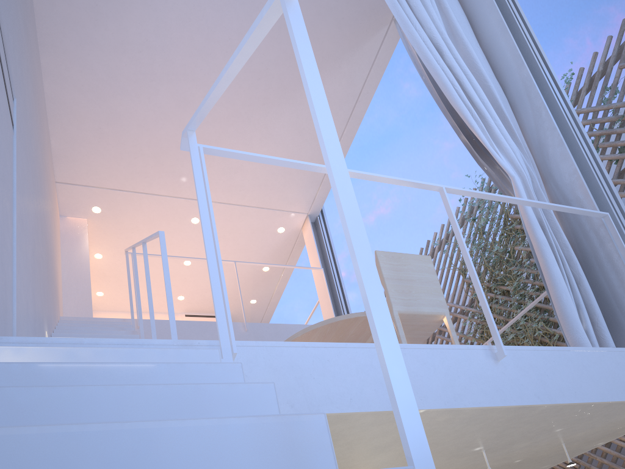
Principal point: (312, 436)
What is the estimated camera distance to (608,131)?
3416mm

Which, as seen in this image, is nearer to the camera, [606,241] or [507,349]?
[507,349]

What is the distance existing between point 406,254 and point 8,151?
1116 millimetres

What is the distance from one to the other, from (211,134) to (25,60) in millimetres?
1433

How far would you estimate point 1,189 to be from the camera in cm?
118

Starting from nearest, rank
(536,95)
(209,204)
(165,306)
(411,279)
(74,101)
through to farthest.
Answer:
(209,204) < (411,279) < (536,95) < (74,101) < (165,306)

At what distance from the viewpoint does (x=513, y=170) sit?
1829 millimetres

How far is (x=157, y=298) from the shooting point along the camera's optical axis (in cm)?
444

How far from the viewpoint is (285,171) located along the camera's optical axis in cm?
346

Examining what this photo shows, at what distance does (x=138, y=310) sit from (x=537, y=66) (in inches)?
77.1

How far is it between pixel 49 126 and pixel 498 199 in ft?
8.84

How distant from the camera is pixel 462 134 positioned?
89.0 inches

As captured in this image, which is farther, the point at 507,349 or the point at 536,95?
the point at 536,95

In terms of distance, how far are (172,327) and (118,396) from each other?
97 cm

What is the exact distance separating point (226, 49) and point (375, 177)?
204 cm

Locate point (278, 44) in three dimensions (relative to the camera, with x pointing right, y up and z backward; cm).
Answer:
(-18, 210, -269)

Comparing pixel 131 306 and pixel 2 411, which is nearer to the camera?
pixel 2 411

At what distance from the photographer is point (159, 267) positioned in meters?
4.09

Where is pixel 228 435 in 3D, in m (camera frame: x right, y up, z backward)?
(-0.07, 0.00, -0.42)

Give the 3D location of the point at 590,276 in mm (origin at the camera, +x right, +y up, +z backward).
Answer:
(945, 544, -1706)

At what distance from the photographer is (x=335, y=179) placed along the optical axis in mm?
434

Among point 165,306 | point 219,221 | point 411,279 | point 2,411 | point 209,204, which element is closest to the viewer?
point 2,411

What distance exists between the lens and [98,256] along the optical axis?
3843mm
